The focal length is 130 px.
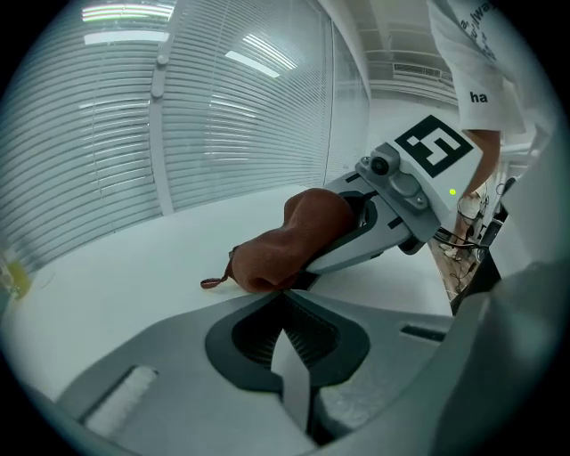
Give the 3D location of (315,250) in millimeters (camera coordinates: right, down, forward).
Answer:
(29, 23, 125)

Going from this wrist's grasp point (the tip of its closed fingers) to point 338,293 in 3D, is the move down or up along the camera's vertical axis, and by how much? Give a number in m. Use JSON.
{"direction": "down", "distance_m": 0.042}

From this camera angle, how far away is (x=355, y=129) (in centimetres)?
146.3

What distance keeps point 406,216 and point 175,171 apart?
0.520m

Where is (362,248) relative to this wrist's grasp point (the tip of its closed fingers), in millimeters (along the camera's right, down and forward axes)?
(62, -33, 1)

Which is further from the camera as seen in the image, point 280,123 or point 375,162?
point 280,123

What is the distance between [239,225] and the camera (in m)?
0.296

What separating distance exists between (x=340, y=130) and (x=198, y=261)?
149.4cm

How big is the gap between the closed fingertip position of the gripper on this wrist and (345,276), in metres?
0.131

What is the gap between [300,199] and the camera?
148 millimetres

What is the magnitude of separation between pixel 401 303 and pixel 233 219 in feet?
1.232

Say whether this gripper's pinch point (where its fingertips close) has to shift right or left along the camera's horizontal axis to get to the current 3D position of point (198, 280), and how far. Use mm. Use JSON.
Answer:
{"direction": "left", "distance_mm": 121}

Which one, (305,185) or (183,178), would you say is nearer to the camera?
(183,178)

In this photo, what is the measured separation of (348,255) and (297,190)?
602 millimetres

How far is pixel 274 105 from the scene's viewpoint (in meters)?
0.485

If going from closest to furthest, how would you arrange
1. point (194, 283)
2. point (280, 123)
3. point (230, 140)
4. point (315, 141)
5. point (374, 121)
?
point (194, 283) → point (230, 140) → point (280, 123) → point (315, 141) → point (374, 121)

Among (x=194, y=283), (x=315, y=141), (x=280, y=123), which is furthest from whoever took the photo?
(x=315, y=141)

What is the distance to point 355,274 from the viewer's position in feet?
0.672

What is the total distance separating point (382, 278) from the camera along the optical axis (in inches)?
7.78

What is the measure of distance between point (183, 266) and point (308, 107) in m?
0.953

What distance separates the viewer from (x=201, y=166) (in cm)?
38.2

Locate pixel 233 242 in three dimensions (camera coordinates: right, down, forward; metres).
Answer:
(-0.095, 0.030, 0.237)

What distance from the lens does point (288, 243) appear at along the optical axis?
11.8 cm

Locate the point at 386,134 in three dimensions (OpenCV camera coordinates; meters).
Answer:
(2.055, -1.878, 2.046)

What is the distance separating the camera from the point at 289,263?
10.9 cm

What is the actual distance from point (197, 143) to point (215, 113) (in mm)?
121

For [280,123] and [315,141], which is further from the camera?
[315,141]
